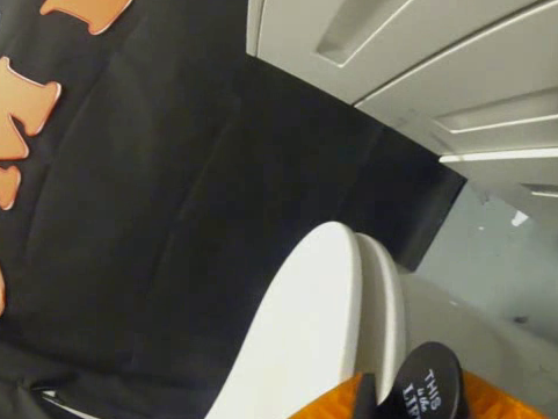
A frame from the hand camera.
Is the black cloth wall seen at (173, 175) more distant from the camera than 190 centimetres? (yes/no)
No
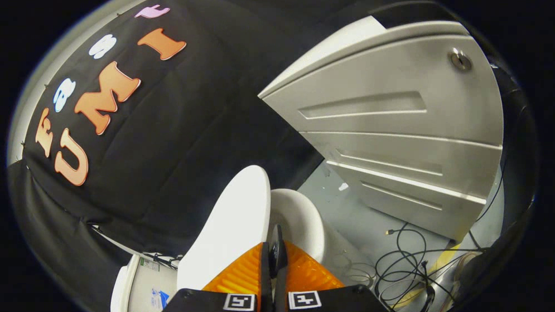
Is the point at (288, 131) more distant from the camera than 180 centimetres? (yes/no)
No
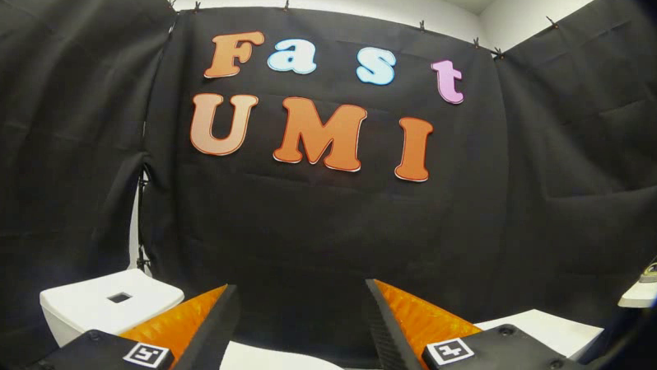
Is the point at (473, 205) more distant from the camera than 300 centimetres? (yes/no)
No
